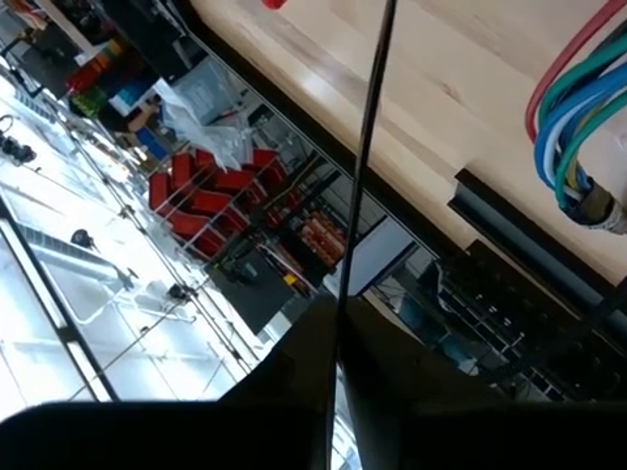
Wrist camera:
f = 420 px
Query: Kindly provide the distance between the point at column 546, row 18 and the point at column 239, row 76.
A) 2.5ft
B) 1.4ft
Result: B
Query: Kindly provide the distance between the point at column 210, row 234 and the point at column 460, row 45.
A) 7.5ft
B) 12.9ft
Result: B
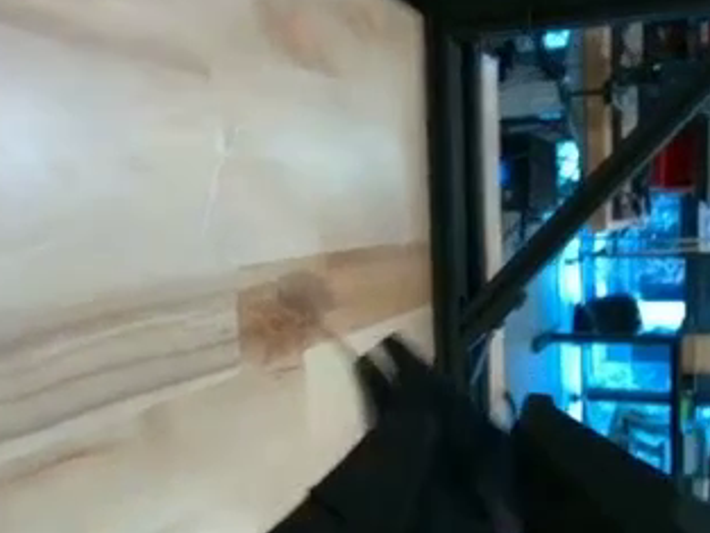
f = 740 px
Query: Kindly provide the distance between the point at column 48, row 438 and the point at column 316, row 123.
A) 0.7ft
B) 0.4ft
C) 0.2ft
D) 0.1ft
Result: A
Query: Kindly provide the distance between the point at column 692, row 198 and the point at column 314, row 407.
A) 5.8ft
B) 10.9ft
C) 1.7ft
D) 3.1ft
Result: B
